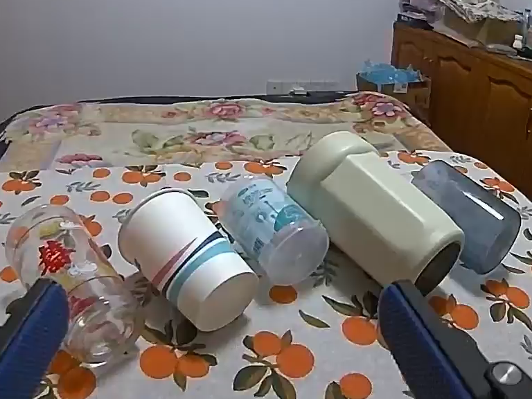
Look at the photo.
(1) Of the blue translucent cup located at column 472, row 221 and the floral blanket located at column 215, row 124, which has the smaller depth?
Solution: the blue translucent cup
(2) In the real world, how wide is the cream faceted tumbler located at column 375, row 214?
Solution: 74 mm
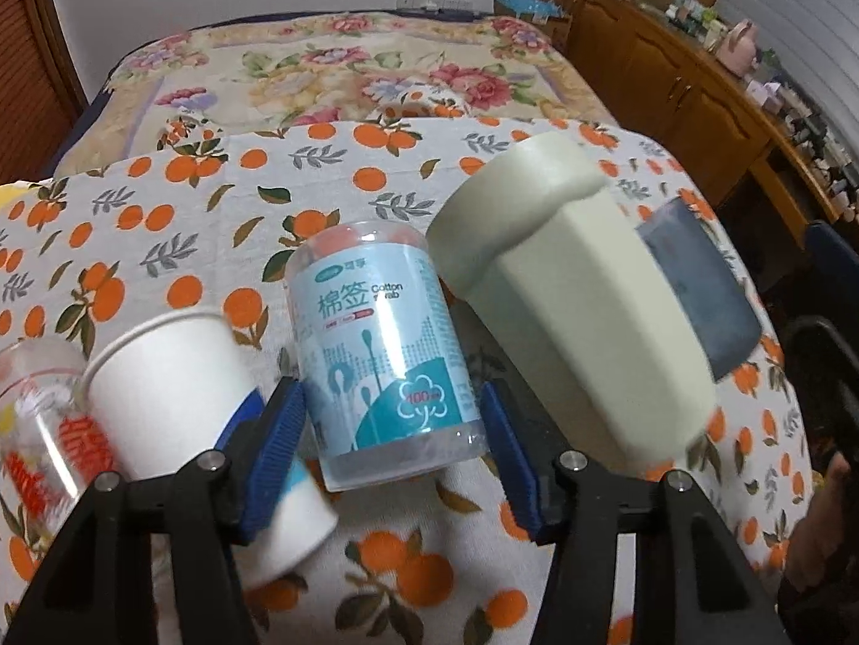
(3) In the real world, how wide is the light blue label located at column 384, row 347?
Solution: 50 mm
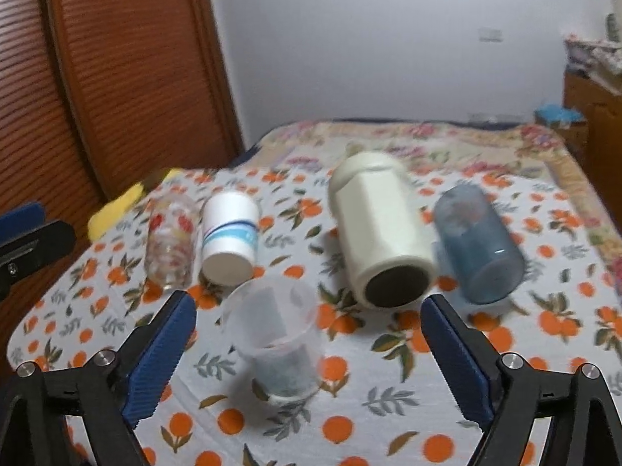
(4) In the real world, how wide is the white paper cup located at column 228, row 247?
Solution: 61 mm
